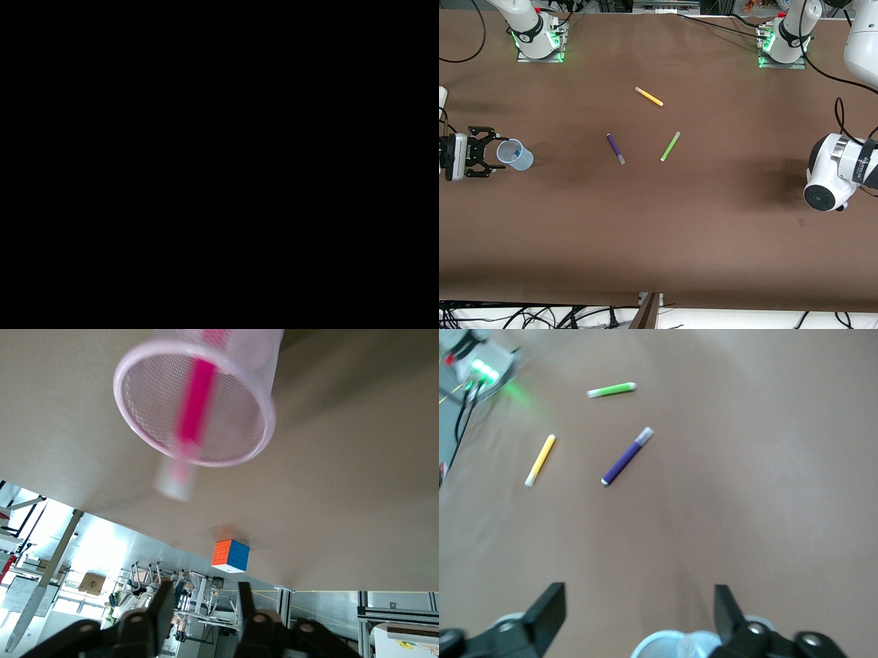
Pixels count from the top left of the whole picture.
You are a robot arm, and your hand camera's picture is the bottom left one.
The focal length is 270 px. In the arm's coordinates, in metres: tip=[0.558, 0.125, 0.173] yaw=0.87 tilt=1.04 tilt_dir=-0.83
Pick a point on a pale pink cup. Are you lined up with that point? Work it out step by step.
Pale pink cup: pixel (240, 370)
Going straight down, the gripper lands at: (248, 393)
Error right in the image ≈ 0.004 m
Error up in the image ≈ 0.101 m
Image right, in the arm's axes = (cos(yaw), sin(yaw)) = (cos(0.87), sin(0.87)) = (0.645, 0.764)
Image up, in the arm's axes = (-sin(yaw), cos(yaw)) = (-0.764, 0.645)
Move = error right × image right + error up × image up = 0.004 × (0.645, 0.764) + 0.101 × (-0.764, 0.645) = (-0.075, 0.068) m
Goal = tip + move = (0.558, 0.125) + (-0.075, 0.068) = (0.483, 0.193) m
Distance to move = √((-0.075)² + 0.068²) = 0.101 m
Lined up (within 0.02 m)? 0.101 ≥ 0.02, so no
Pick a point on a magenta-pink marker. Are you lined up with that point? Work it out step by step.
Magenta-pink marker: pixel (195, 398)
Going straight down, the gripper lands at: (248, 393)
Error right in the image ≈ -0.025 m
Error up in the image ≈ 0.060 m
Image right, in the arm's axes = (cos(yaw), sin(yaw)) = (cos(0.87), sin(0.87)) = (0.645, 0.764)
Image up, in the arm's axes = (-sin(yaw), cos(yaw)) = (-0.764, 0.645)
Move = error right × image right + error up × image up = -0.025 × (0.645, 0.764) + 0.060 × (-0.764, 0.645) = (-0.062, 0.020) m
Goal = tip + move = (0.558, 0.125) + (-0.062, 0.020) = (0.496, 0.145) m
Distance to move = √((-0.062)² + 0.020²) = 0.065 m
Lined up (within 0.02 m)? 0.065 ≥ 0.02, so no
